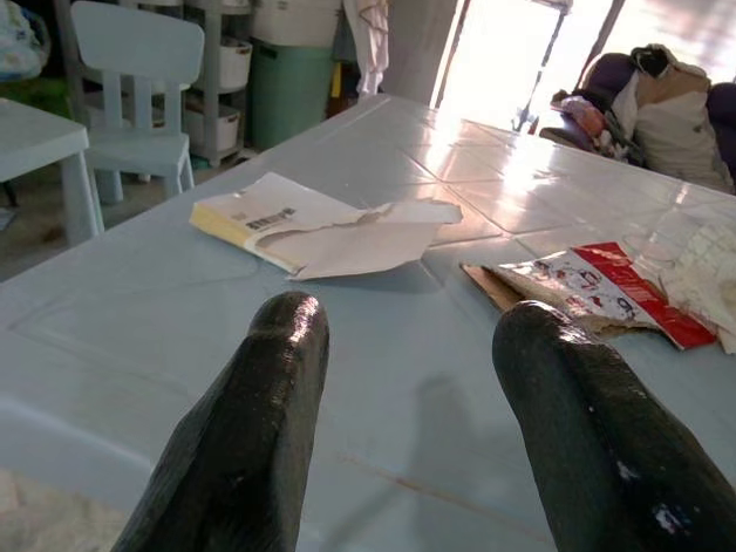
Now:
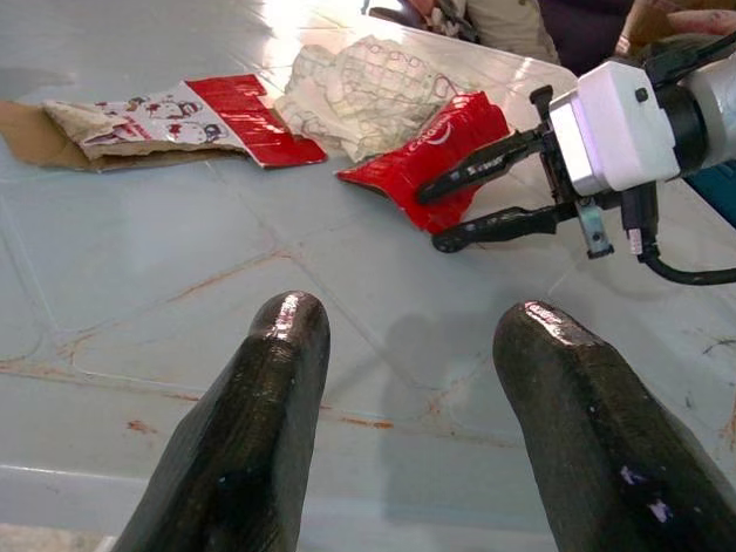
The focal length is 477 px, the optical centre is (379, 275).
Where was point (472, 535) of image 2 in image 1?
out of view
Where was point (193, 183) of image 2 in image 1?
[636, 360]
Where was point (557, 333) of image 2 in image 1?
on the gripper
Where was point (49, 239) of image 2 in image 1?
hidden
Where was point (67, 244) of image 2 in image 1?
hidden
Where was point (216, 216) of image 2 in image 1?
[679, 402]
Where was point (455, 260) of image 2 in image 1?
out of view
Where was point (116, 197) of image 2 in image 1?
hidden
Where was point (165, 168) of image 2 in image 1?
[605, 341]
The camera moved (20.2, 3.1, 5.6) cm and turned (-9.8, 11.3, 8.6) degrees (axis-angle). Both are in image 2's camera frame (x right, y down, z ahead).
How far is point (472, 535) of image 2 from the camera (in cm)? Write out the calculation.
Same point in image 1: out of view, so can't triangulate
Estimated depth ≈ 15.2 cm
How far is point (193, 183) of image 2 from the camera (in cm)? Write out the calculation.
Same point in image 1: (636, 360)
Lens distortion: small
With the camera's turn undone = (636, 360) rotated by (9.8, -11.3, -8.6) degrees = (526, 245)
Shift in x = 526 - 193 = 333 px
Pixels from centre = 526 - 379 = 147 px
Depth = (focal length × move right - pixels from centre × move ahead) / shift = (477 × 20.2 - 147 × 5.6) / 333 = (9635.4 - 823.2) / 333 = 8812.2 / 333 = 26.5 cm
